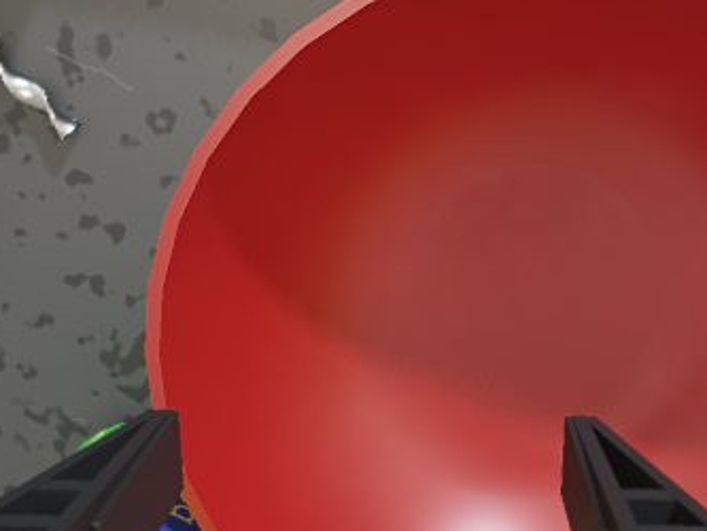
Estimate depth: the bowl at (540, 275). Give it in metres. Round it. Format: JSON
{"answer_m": 0.23}

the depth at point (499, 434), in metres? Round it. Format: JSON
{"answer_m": 0.24}

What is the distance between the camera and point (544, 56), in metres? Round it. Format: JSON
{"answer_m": 0.19}

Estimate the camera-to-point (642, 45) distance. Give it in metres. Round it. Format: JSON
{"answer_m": 0.18}

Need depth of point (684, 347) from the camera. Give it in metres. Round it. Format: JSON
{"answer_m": 0.23}

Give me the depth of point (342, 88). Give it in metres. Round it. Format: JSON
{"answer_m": 0.19}

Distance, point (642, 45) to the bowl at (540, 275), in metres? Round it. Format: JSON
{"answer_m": 0.07}

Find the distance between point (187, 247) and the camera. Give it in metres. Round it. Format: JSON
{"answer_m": 0.18}

